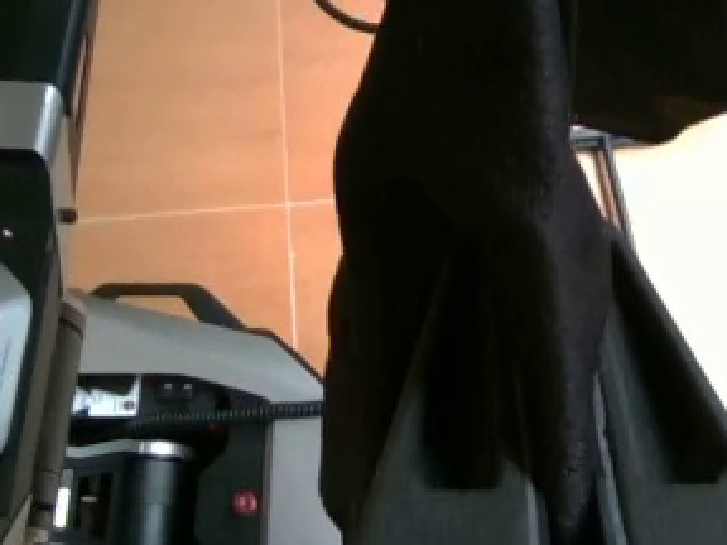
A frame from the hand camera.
[request] How much farther off is the point at (710, 246) than the point at (94, 316)?
[reply] approx. 23cm
[request] How much distance separates the camera from the point at (44, 420)?
[reply] approx. 59cm
[request] Now determine: the point at (208, 455) or the point at (193, 235), which is farther from the camera?
[reply] the point at (193, 235)
[request] How far is the point at (135, 87) from where the picture was taken?
[reply] approx. 154cm
[request] 190cm — is the point at (193, 185) closer than that to the camera? Yes or no?
[reply] yes
